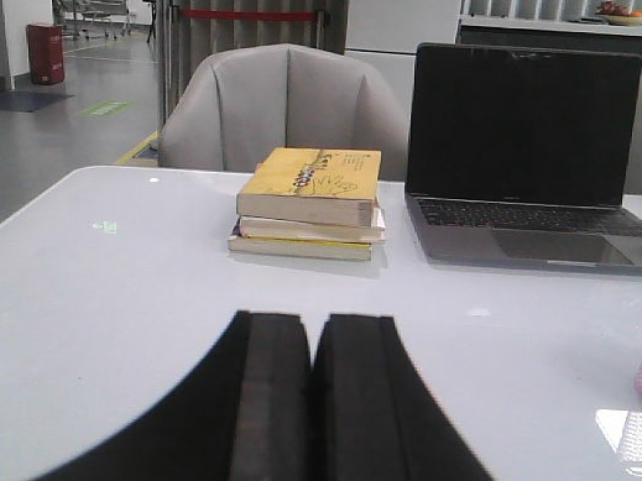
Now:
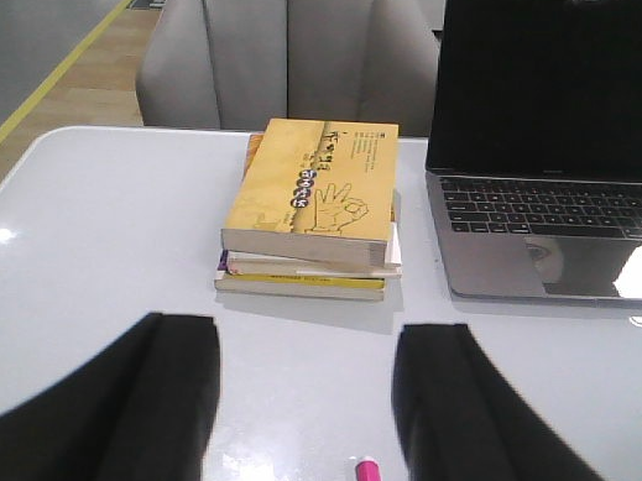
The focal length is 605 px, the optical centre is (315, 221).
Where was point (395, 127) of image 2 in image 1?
[378, 153]
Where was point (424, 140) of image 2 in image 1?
[402, 182]
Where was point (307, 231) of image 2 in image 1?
[307, 195]
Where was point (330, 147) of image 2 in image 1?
[325, 160]
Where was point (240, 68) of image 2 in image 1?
[245, 145]
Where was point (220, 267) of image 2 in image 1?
[233, 233]
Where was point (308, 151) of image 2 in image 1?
[307, 162]
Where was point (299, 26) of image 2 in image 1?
[297, 114]
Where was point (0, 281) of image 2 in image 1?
[44, 241]
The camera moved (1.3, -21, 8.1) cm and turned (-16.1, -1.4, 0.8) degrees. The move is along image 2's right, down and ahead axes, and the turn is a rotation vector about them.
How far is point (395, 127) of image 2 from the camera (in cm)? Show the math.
Match in image 1: (378, 153)
Lens distortion: small
Without the rotation = (378, 153) rotated by (16.1, 1.4, -0.8) degrees = (396, -31)
Parallax in y = -31 − 127 = -158 px
Pixels from centre = -31 − 221 = -252 px
Depth = (focal length × move down − pixels from centre × move ahead) / parallax = (605 × (-21) − (-252) × 8.1) / (-158) = (-12705 − (-2041.2)) / (-158) = -10663.8 / (-158) = 67.5 cm
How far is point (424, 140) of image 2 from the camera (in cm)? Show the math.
Match in image 1: (402, 182)
Lens distortion: small
Without the rotation = (402, 182) rotated by (16.1, 1.4, -0.8) degrees = (421, 1)
Parallax in y = 1 − 140 = -139 px
Pixels from centre = 1 − 221 = -220 px
Depth = (focal length × move down − pixels from centre × move ahead) / parallax = (605 × (-21) − (-220) × 8.1) / (-139) = (-12705 − (-1782)) / (-139) = -10923 / (-139) = 78.6 cm
